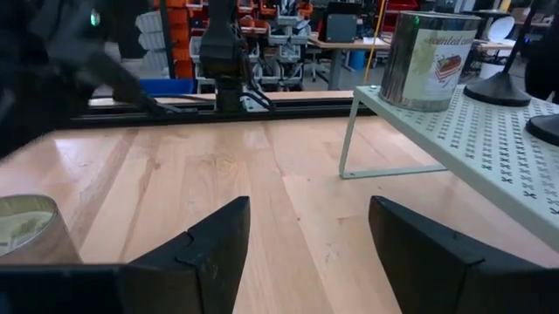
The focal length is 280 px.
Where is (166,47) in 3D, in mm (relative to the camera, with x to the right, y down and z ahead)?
(-1007, -971, 2452)

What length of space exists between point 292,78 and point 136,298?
7.429 feet

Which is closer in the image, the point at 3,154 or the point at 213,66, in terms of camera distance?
the point at 3,154

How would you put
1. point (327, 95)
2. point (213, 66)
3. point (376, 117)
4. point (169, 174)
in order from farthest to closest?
1. point (327, 95)
2. point (376, 117)
3. point (213, 66)
4. point (169, 174)

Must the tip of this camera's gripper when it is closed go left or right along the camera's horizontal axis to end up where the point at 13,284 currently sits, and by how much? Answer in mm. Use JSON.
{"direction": "left", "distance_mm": 44}

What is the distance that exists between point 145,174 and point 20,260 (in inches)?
9.21

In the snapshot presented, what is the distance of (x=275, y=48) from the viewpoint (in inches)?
83.22

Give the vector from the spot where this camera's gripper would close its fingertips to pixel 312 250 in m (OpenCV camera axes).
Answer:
(0.023, 0.081, 0.193)

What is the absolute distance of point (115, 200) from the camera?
14.14 inches

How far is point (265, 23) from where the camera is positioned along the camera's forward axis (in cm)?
200.7

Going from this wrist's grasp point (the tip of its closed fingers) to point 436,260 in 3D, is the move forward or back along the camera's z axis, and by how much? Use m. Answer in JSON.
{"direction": "back", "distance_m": 0.043}

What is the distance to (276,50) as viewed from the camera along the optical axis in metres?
2.114

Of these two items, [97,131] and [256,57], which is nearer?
[97,131]

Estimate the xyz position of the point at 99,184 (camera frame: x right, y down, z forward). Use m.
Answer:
(-0.252, 0.037, 0.386)

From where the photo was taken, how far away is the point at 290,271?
27.8 centimetres

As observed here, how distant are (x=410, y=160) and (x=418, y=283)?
44.3 cm

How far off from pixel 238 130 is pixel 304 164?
169 millimetres

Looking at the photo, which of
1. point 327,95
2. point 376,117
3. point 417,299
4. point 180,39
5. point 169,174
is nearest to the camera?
point 417,299

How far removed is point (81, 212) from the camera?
0.338 meters

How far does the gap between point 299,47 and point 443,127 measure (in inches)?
78.95

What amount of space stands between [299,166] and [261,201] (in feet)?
0.337

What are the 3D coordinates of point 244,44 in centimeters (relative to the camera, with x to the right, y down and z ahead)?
(-6.9, -21.5, 53.2)

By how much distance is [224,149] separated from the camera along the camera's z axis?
0.484 m

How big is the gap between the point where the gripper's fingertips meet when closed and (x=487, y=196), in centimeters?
14.7

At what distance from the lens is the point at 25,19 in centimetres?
19.7

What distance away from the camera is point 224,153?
1.550ft

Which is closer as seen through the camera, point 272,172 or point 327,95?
point 272,172
